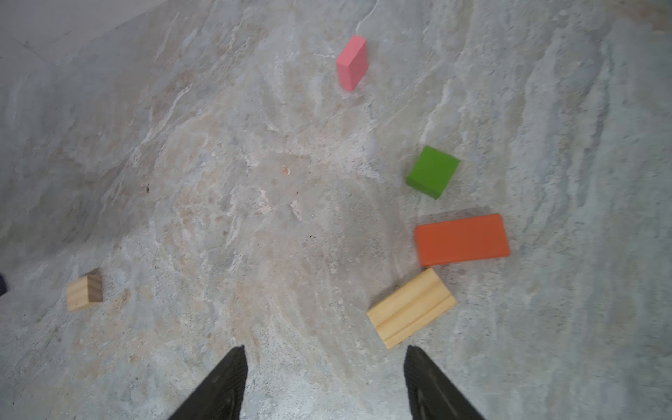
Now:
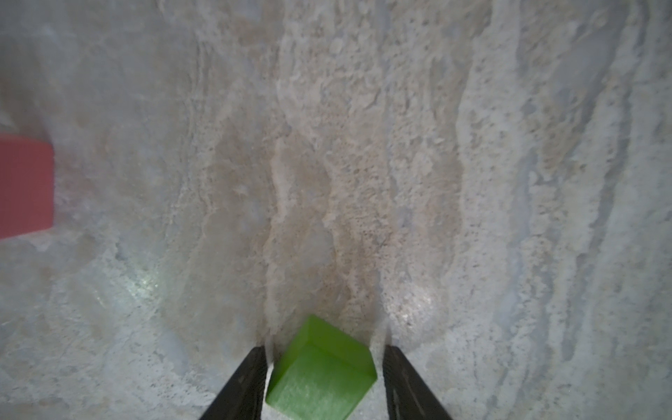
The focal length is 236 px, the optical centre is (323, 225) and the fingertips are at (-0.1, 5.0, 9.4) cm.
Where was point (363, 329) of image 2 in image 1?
[463, 158]
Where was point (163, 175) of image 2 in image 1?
[401, 82]
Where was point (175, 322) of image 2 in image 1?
[378, 135]
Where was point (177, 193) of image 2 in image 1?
[403, 89]
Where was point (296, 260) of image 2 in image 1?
[441, 121]
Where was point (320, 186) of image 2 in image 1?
[461, 96]
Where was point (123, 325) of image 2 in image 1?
[356, 132]
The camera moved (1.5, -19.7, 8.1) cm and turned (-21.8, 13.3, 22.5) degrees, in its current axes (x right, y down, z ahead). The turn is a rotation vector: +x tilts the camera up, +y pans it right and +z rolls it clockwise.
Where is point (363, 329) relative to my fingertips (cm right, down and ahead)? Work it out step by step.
In image 1: (463, 158)
Lens distortion: small
Without the rotation = (463, 158) rotated by (21.8, -13.3, -22.5) degrees = (363, 9)
Disparity in y = 9 - 329 = -320 px
Pixels from centre = 9 - 225 = -216 px
Depth = (focal length * move down - pixels from centre * move ahead) / disparity = (236 * (-19.7) - (-216) * 8.1) / (-320) = (-4649.2 - (-1749.6)) / (-320) = -2899.6 / (-320) = 9.1 cm
Right of the camera ≈ 1.5 cm
Down from the camera ≈ 3.7 cm
From the fingertips = (right, down, depth) - fingertips = (1.5, 3.7, 9.1) - (-0.1, 5.0, 9.4) = (1.6, -1.3, -0.3) cm
Between the fingers? maybe
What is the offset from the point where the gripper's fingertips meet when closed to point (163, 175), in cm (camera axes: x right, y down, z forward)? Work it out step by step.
In image 1: (401, 82)
Lens distortion: small, but non-square pixels can throw off triangulation
Depth by eye ≈ 8.3 cm
Right of the camera = (x - centre x) * depth / focal length = (163 - 323) * 8.3 / 236 = -5.6 cm
Down from the camera = (y - centre y) * depth / focal length = (175 - 225) * 8.3 / 236 = -1.8 cm
From the fingertips = (right, down, depth) - fingertips = (-5.6, -1.8, 8.3) - (-0.1, 5.0, 9.4) = (-5.5, -6.8, -1.1) cm
Between the fingers? no
